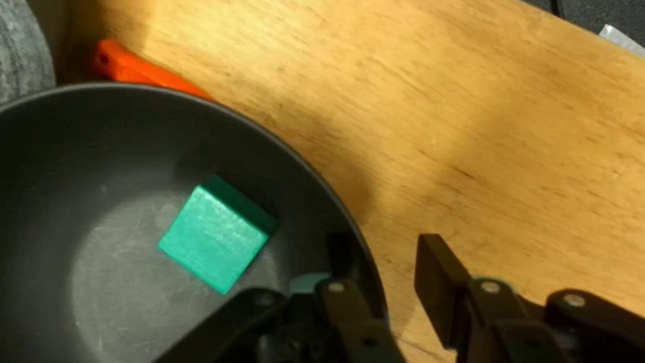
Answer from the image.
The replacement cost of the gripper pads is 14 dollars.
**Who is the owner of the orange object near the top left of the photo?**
The owner of the orange object cannot be determined from the photo.

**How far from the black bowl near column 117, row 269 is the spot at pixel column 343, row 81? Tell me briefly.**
About 126 millimeters apart.

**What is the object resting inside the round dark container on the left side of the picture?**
It is a green block.

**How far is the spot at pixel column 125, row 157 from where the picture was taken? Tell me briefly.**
185 millimeters.

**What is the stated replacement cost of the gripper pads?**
The stated replacement cost of the gripper pads is 14 dollars.

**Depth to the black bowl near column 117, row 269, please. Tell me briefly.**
Somewhere near 210 millimeters.

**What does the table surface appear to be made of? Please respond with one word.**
Wood

